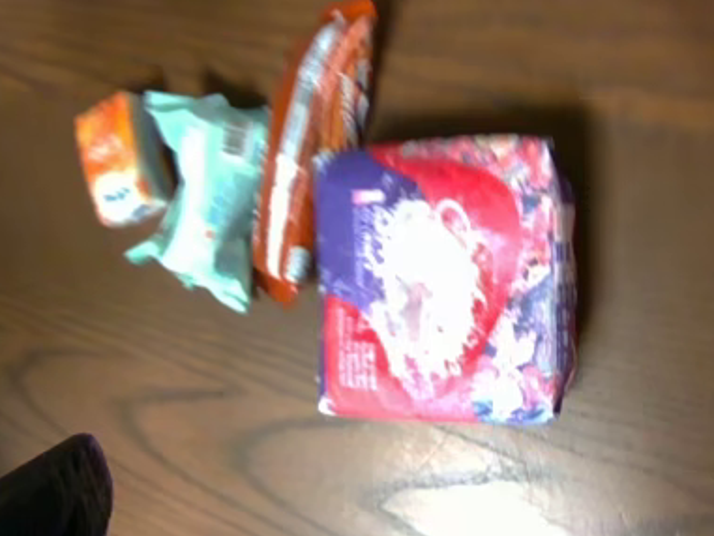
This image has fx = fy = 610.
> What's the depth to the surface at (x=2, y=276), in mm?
484 millimetres
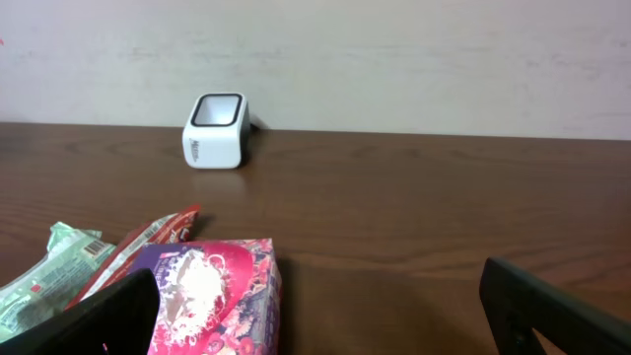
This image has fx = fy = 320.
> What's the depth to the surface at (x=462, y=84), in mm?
540 millimetres
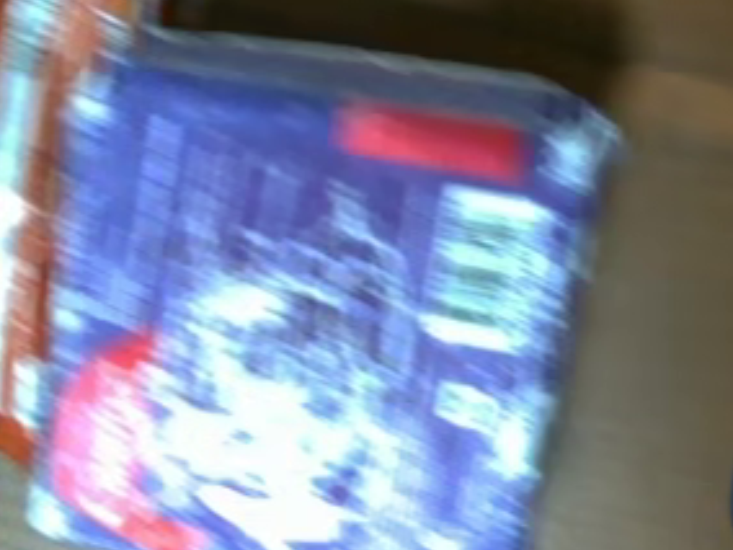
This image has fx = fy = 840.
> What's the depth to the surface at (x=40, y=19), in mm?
205 millimetres
